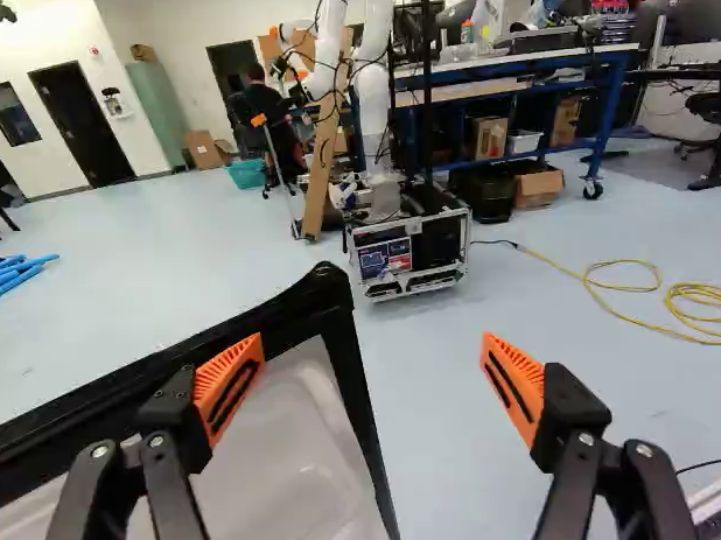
Q1. Between the point at [61, 215] and the point at [560, 393], how far is it? (Unit: cm)
A1. 623 centimetres

Q2. Estimate how far the point at [608, 190] lies from the point at [400, 69] in the physical scene. (Unit: cm)
A2. 200 centimetres

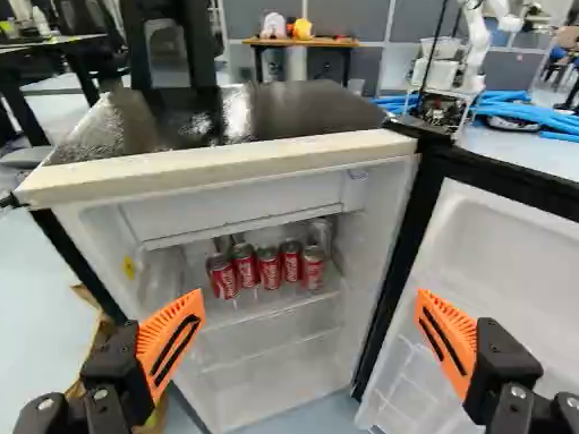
Q3. Between the point at [383, 56] and the fridge at [227, 167], how far is it? (Unit: cm)
A3. 315 centimetres

Q4. Estimate how far the point at [476, 194] lies from the point at [442, 141] in the physical scene. (Unit: cm)
A4. 8 centimetres

